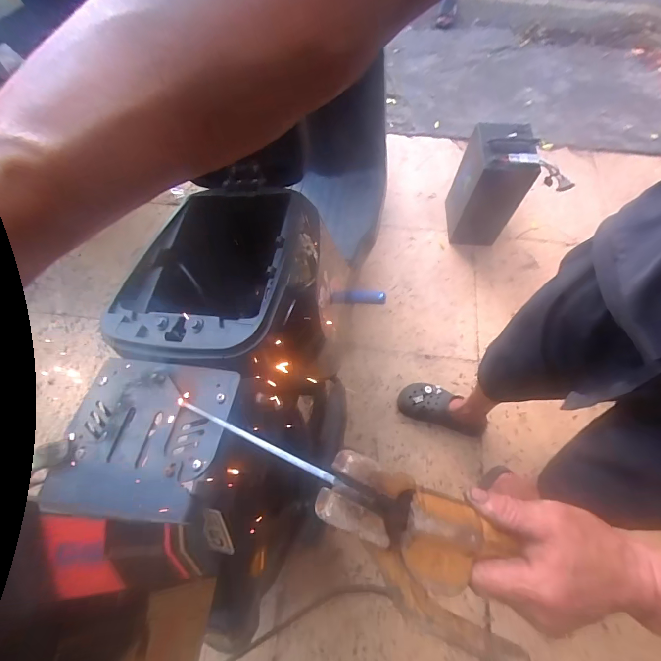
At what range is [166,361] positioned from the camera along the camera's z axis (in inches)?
19.98

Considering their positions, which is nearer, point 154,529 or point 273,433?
point 154,529

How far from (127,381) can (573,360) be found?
2.026 feet

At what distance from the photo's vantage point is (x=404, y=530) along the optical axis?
0.854 ft

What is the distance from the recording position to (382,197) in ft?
3.203

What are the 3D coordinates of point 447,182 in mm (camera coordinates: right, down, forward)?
(425, -541, 1379)

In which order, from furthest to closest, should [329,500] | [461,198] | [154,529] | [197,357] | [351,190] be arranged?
[461,198] > [351,190] > [197,357] > [154,529] > [329,500]

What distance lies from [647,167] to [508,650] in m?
1.721

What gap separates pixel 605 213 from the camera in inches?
53.39

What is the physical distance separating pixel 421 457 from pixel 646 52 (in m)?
1.966

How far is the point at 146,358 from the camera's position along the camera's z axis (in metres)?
0.522

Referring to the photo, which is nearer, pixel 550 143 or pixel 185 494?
pixel 185 494

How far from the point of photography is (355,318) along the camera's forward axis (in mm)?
1211

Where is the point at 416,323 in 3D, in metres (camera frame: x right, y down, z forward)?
(0.278, -0.023, 1.215)

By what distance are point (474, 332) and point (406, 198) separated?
551mm

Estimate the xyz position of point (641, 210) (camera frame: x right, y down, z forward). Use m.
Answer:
(0.344, -0.133, 0.418)

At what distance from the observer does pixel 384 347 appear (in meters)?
1.183

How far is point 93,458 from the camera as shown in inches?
17.81

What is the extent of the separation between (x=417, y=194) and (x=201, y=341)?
112.9cm

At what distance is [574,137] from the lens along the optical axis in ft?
4.668

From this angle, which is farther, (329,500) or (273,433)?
(273,433)

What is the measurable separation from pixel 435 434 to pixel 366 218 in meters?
0.617

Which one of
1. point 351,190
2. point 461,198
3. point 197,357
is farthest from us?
point 461,198
